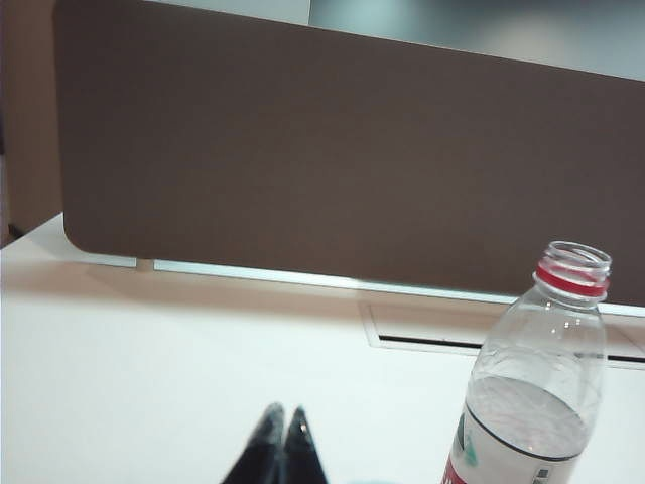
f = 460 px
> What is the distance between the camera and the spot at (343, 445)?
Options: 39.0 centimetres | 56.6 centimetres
39.0 centimetres
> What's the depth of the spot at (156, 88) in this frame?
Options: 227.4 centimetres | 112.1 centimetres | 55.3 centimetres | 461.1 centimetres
55.3 centimetres
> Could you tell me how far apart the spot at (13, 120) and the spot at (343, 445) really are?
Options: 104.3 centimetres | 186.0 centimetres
186.0 centimetres
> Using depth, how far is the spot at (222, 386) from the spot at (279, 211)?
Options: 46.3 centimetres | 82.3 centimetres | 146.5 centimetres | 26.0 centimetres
26.0 centimetres
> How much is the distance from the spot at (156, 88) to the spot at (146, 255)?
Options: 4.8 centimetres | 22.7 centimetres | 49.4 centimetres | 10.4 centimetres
22.7 centimetres
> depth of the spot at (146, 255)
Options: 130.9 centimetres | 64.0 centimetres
64.0 centimetres
